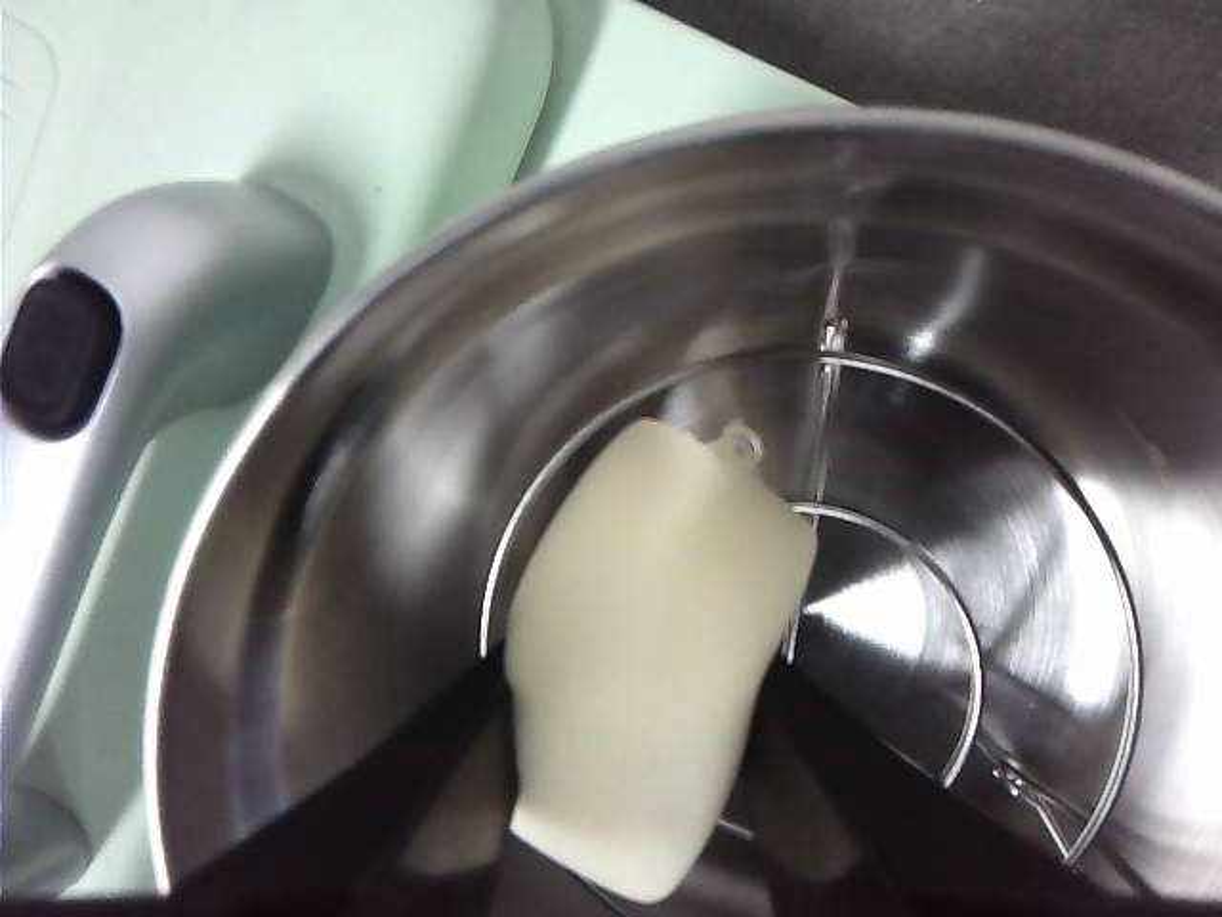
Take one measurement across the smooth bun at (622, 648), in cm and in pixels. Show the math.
Actual size ≈ 3.2 cm
Edges: (510, 606), (755, 698)
Apparent size = √((755 − 510)² + (698 − 606)²) = 262 px
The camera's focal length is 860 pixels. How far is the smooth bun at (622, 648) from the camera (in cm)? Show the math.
Distance = focal length × actual size ÷ apparent size = 860 × 3.2 ÷ 262 = 10.5 cm
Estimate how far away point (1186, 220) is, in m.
0.08
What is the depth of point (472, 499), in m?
0.14
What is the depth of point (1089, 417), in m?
0.13
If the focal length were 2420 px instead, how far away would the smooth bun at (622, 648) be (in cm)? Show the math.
Distance = focal length × actual size ÷ apparent size = 2420 × 3.2 ÷ 262 = 29.6 cm
